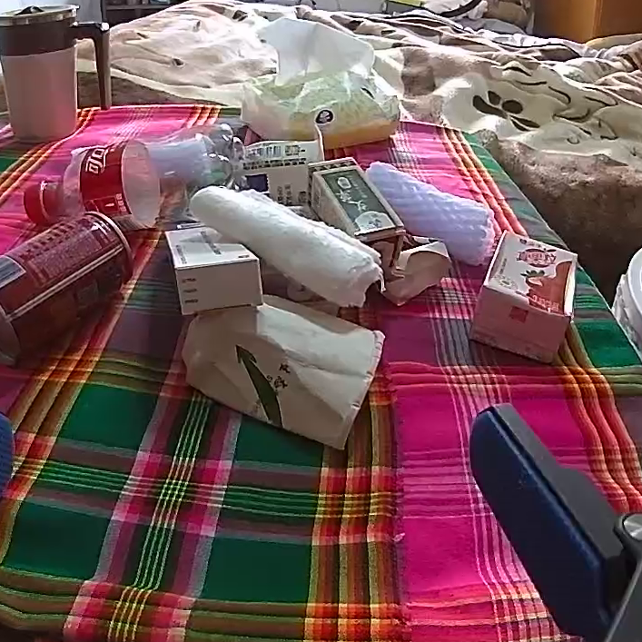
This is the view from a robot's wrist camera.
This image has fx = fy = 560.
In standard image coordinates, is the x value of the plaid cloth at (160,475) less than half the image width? yes
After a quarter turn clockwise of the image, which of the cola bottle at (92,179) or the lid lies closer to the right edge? the lid
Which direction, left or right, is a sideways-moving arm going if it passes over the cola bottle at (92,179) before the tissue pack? right
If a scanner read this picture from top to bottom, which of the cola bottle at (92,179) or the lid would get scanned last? the cola bottle
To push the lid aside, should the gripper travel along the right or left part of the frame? left
